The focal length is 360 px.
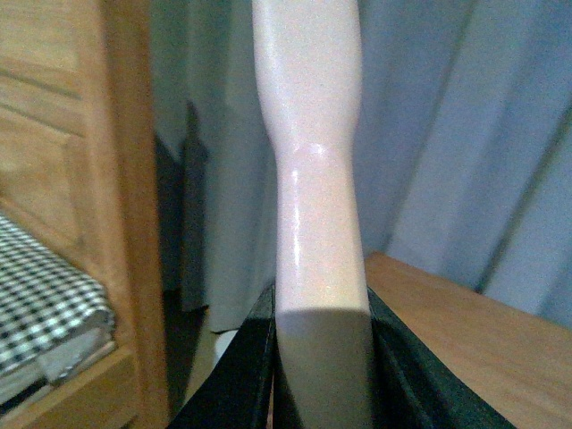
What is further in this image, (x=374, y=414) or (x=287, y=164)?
(x=287, y=164)

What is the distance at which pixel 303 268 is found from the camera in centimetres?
8.4

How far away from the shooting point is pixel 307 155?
9.7 centimetres

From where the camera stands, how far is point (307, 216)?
0.294 ft

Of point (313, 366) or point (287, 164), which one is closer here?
point (313, 366)

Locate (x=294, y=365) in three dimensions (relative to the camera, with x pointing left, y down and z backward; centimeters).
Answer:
(-0.2, 3.2, -7.7)

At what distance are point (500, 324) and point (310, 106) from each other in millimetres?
669

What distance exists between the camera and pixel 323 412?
2.88 inches

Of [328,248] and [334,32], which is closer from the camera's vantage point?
[328,248]

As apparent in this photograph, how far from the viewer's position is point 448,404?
61mm

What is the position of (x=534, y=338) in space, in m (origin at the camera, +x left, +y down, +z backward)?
(-0.417, 0.202, -0.593)

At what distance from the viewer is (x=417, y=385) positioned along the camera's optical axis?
6.5 cm

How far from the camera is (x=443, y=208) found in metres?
0.74

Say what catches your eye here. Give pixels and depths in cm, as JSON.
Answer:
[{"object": "curtain", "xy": [465, 134], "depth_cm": 65.7}, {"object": "pale pink smooth handle", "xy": [313, 179], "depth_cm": 9.4}]

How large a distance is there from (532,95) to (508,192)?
0.513 feet

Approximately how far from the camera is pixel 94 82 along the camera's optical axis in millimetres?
362

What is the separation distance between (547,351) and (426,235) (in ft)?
1.00

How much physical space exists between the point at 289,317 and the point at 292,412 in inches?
0.77
